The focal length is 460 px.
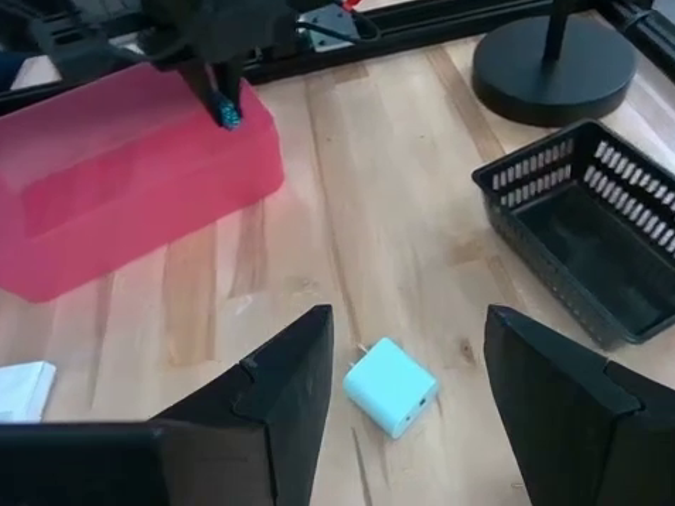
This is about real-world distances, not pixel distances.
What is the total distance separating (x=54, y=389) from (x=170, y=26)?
26.1 centimetres

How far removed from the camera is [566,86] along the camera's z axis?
398 mm

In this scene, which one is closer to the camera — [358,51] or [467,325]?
[467,325]

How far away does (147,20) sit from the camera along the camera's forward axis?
0.939ft

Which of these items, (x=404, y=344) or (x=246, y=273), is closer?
(x=404, y=344)

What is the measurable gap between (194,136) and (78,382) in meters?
0.26

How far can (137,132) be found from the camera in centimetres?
50.3

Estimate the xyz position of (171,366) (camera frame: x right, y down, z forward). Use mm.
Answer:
(-116, 80, 336)

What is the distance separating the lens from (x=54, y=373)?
34.6 cm

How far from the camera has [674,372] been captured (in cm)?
26.6

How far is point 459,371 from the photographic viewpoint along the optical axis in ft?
0.96

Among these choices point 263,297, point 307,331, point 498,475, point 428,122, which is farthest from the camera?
point 428,122

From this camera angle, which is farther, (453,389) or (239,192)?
(239,192)

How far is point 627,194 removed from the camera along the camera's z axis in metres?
0.32

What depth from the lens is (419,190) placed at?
0.39 m

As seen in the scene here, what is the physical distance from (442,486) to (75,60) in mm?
311

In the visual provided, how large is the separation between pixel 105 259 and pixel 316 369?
354 millimetres

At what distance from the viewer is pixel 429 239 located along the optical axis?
0.36 m

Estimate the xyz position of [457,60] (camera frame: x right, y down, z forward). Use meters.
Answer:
(0.132, -0.211, 0.494)

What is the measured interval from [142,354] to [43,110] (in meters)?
0.27

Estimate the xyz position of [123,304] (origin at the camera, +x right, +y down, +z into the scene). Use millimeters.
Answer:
(-167, 41, 377)

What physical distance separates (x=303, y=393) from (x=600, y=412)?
44 millimetres

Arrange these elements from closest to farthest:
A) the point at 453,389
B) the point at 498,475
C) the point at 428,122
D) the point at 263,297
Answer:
1. the point at 498,475
2. the point at 453,389
3. the point at 263,297
4. the point at 428,122
